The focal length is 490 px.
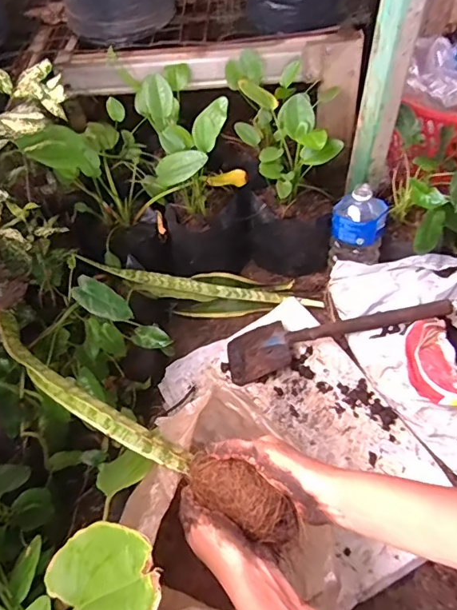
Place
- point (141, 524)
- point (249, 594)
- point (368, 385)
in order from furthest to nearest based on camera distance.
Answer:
point (368, 385), point (141, 524), point (249, 594)

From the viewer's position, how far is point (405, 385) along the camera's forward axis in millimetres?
793

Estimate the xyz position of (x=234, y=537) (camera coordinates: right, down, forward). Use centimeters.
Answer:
(0.5, 19.7, 42.4)

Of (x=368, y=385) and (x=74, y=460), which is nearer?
(x=74, y=460)

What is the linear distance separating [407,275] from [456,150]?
0.28 metres

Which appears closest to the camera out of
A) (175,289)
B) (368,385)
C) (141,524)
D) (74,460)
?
(141,524)

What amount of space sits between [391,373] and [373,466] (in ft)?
0.48

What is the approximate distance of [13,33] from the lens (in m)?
1.04

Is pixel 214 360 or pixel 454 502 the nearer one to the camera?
pixel 454 502

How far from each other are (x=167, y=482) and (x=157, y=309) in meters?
0.46

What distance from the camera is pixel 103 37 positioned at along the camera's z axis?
0.94m

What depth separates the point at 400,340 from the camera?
82.7 cm

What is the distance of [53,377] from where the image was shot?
0.63 meters

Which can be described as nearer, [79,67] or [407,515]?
[407,515]

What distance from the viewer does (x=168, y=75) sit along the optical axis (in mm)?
933

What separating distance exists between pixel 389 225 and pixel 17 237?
0.66 meters

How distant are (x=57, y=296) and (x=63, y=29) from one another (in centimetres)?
61.9

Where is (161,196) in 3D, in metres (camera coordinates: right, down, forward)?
(-0.131, -0.212, 0.944)

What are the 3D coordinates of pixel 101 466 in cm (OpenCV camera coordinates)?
(-17.9, 22.6, 68.6)

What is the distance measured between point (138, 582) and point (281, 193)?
2.077 ft

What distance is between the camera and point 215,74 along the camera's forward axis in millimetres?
958

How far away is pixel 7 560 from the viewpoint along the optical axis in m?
0.56

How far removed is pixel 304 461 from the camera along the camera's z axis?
17.27 inches
